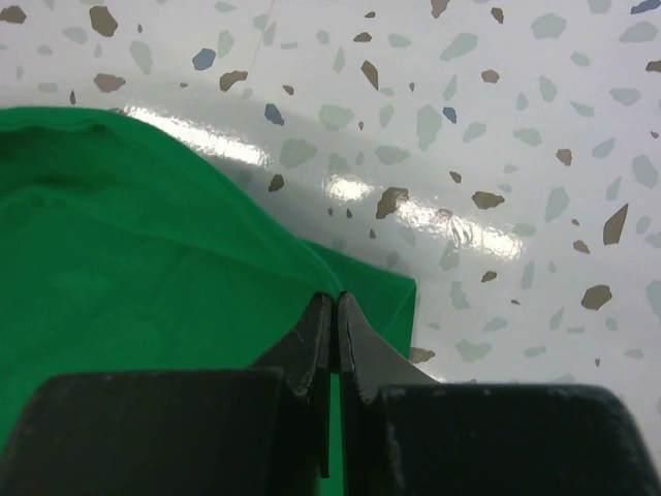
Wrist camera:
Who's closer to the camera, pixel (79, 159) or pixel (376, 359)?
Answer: pixel (376, 359)
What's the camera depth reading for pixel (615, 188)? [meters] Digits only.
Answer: 0.243
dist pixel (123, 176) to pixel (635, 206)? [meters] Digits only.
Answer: 0.306
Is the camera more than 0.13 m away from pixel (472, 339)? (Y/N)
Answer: Y
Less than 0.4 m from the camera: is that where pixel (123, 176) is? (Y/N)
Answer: Y
